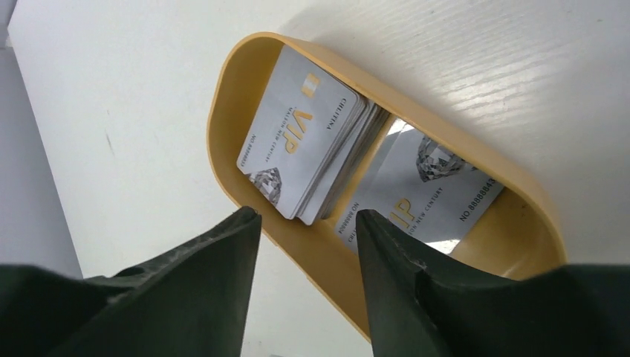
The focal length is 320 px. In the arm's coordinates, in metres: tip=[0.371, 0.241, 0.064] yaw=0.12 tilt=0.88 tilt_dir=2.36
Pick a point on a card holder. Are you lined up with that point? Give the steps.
Card holder: at (512, 247)
Spot straight below the gripper: (360, 192)
Offset right in the picture ≈ 0.079 m
Offset up in the picture ≈ -0.014 m
Picture right, in the arm's axes = (cos(yaw), sin(yaw)) = (cos(0.12), sin(0.12)) = (0.993, 0.120)
Picture up, in the arm's axes = (-sin(yaw), cos(yaw)) = (-0.120, 0.993)
Move = offset right × picture right + offset up × picture up = 0.079 × (0.993, 0.120) + (-0.014) × (-0.120, 0.993) = (0.080, -0.004) m
Goal = tip + move = (0.371, 0.241) + (0.080, -0.004) = (0.451, 0.237) m
Length of the move = √(0.080² + (-0.004)²) = 0.080 m
Lined up (within 0.02 m)? 0.080 ≥ 0.02, so no
